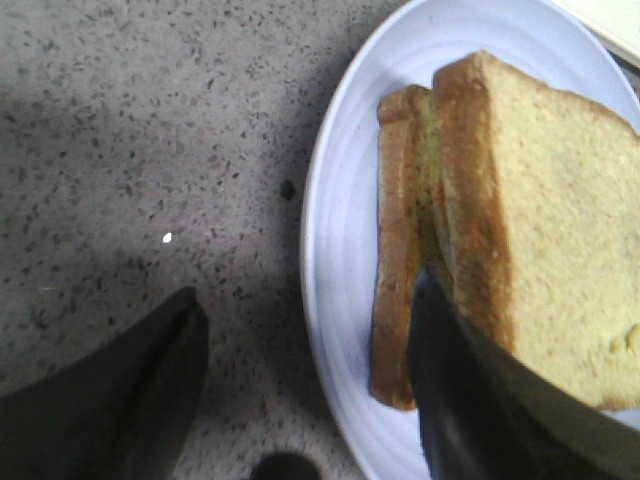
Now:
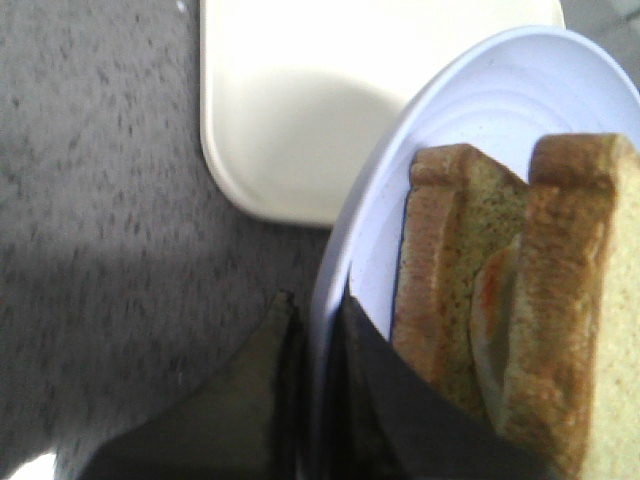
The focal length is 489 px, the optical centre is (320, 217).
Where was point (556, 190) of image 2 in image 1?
moved
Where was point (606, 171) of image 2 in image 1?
moved
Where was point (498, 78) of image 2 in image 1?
out of view
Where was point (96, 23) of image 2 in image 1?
out of view
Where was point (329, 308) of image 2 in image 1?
moved
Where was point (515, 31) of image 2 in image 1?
out of view
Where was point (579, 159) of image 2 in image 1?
moved
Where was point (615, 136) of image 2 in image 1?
moved
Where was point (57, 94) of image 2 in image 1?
out of view
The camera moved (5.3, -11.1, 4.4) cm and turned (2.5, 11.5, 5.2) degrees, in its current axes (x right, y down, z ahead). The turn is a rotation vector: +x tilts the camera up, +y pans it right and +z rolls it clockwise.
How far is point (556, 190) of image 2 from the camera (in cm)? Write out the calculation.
Same point in image 1: it moved, so can't triangulate
Estimated depth ≈ 13.2 cm
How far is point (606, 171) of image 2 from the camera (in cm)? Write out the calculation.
Same point in image 1: it moved, so can't triangulate
Estimated depth ≈ 12.2 cm
